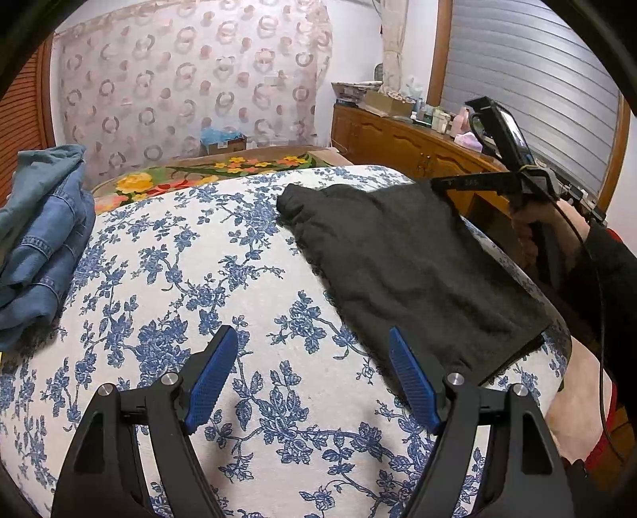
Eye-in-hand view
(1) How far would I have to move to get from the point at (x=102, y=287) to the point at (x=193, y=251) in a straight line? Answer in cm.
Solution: 10.9 cm
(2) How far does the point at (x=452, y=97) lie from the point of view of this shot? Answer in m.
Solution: 1.305 m
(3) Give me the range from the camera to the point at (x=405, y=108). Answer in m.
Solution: 1.466 m
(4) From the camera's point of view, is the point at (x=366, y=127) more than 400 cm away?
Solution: no
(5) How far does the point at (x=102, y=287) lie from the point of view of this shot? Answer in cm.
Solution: 18.2 cm
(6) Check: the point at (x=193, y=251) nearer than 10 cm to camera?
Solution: no
